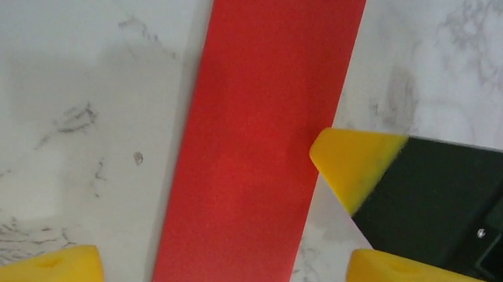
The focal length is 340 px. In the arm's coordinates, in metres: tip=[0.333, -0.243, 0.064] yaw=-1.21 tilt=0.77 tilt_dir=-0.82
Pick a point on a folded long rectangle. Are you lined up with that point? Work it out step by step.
Folded long rectangle: at (262, 125)
Spot straight below the gripper: (135, 209)
Gap right in the image ~ 0.069 m
Gap up in the image ~ 0.026 m
Image right, in the arm's axes = (cos(yaw), sin(yaw)) = (cos(-1.21), sin(-1.21)) = (0.353, -0.936)
Image up, in the arm's axes = (-sin(yaw), cos(yaw)) = (0.936, 0.353)
Move = gap right * image right + gap up * image up = 0.069 * (0.353, -0.936) + 0.026 * (0.936, 0.353) = (0.049, -0.055) m
New position = tip + move = (0.333, -0.243) + (0.049, -0.055) = (0.382, -0.298) m
Length of the move = sqrt(0.049**2 + (-0.055)**2) = 0.074 m
Lined up (within 0.02 m)? 0.074 >= 0.02, so no
